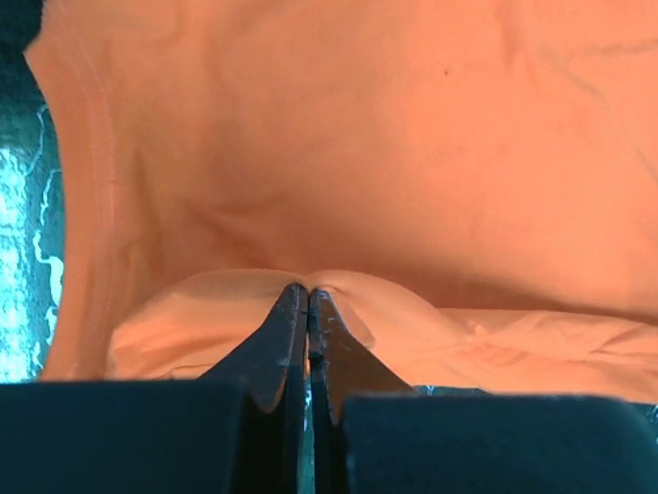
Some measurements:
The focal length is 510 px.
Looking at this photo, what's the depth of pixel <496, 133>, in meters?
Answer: 0.346
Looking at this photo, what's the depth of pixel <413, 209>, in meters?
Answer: 0.341
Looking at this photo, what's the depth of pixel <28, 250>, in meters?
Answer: 0.267
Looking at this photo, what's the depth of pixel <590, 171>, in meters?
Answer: 0.387
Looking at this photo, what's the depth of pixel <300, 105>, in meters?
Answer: 0.291
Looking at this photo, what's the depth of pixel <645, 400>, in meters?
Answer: 0.466
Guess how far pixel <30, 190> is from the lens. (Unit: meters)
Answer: 0.259
